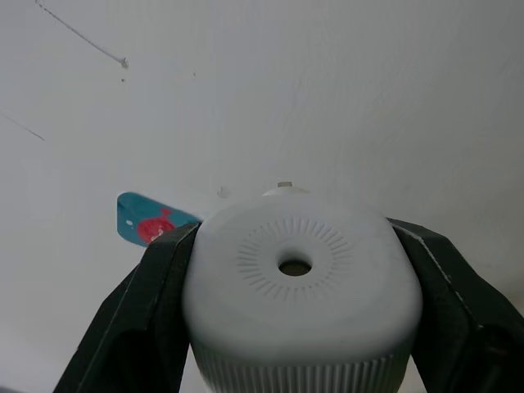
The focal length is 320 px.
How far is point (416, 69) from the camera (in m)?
0.157
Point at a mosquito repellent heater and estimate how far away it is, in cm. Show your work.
Position in the image: (303, 299)
Opposite edges: (184, 288), (419, 288)
Size in the image = 419 − 184 = 235 px
Actual size ≈ 5.2 cm
Distance = focal length × actual size ÷ size in the image = 320 × 5.2 ÷ 235 = 7.1 cm
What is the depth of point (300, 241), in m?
0.083
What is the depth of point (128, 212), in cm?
27.9
